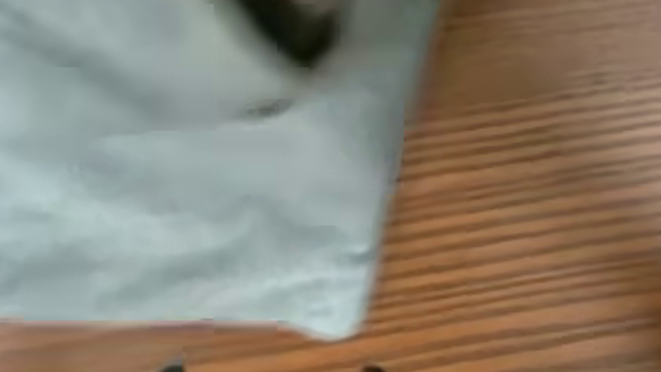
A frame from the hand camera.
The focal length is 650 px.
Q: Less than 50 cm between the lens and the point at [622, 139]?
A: Yes
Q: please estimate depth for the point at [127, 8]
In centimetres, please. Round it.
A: About 18 cm
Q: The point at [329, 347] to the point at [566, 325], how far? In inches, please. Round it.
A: About 4 in
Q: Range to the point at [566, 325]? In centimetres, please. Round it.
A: About 28 cm
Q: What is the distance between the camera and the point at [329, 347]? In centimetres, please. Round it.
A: About 26 cm
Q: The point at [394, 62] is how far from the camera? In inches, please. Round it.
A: About 8 in
